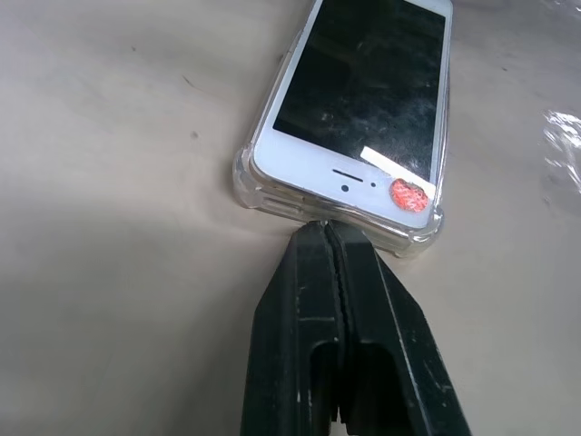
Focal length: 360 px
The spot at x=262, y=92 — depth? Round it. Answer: 12 cm
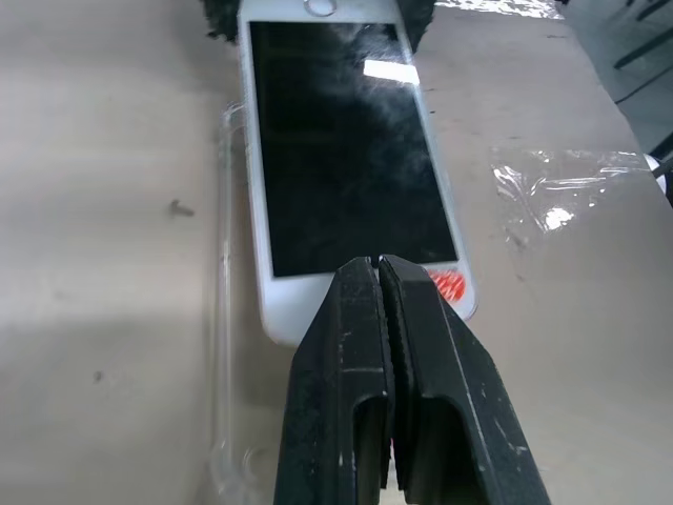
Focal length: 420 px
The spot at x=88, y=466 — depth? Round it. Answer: 8 cm
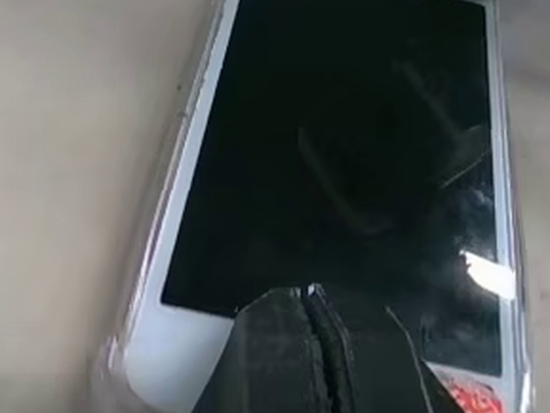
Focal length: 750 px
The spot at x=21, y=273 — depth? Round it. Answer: 11 cm
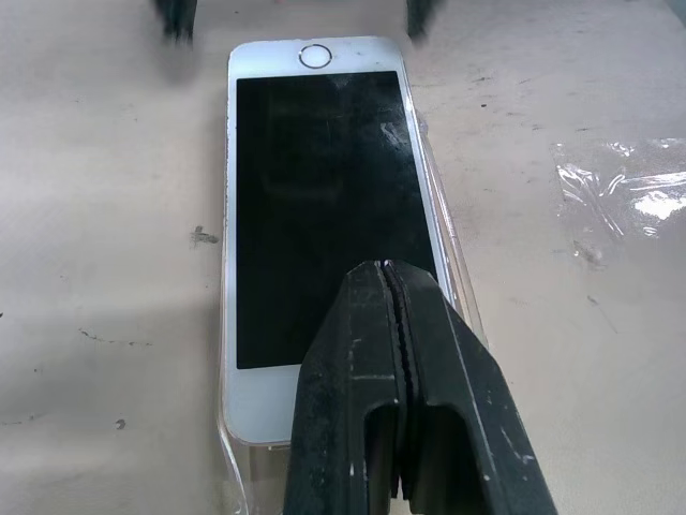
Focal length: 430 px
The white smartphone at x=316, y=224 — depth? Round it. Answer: 11 cm
